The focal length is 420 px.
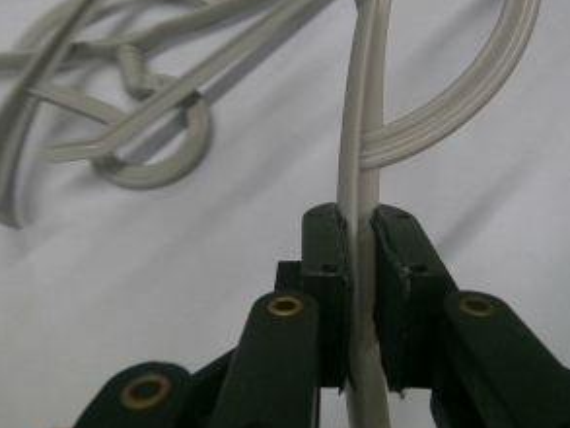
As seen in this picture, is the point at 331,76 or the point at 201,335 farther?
the point at 331,76

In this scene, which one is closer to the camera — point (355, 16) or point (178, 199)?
point (178, 199)

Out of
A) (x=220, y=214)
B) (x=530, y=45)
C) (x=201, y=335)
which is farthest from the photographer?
(x=530, y=45)

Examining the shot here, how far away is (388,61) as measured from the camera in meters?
0.23

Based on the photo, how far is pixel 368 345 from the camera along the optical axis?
0.278 ft

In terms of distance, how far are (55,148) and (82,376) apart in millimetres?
107

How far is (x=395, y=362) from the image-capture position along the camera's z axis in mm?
71

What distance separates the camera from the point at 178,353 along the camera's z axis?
0.590ft

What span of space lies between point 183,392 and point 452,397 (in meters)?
0.04

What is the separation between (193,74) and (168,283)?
0.375ft

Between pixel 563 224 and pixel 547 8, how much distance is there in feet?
0.45

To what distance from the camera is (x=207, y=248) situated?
0.20 m

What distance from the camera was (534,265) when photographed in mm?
182

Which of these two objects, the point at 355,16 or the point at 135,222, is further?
the point at 355,16

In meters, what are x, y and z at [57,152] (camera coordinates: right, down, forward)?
(-0.109, -0.030, 0.210)

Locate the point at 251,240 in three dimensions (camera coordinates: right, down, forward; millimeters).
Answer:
(-15, 12, 197)

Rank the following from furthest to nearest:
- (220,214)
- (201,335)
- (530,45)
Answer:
(530,45) > (220,214) > (201,335)

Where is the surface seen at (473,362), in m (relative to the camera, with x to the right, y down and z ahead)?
(0.025, 0.020, 0.054)

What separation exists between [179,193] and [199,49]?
9.1 cm

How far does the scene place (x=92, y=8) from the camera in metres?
0.25

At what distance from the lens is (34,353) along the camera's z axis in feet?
0.61

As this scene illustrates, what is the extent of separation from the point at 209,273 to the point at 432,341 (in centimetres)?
13.8

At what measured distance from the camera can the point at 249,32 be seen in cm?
24.6
